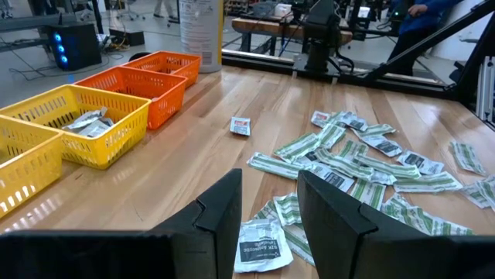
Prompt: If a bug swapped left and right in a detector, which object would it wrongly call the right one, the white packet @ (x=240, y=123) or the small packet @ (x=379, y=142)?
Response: the white packet

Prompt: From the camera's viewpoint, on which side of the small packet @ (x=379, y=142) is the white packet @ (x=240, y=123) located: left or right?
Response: left

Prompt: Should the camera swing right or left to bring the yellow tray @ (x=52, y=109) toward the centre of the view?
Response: left

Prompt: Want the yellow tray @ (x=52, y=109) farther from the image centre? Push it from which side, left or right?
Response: right

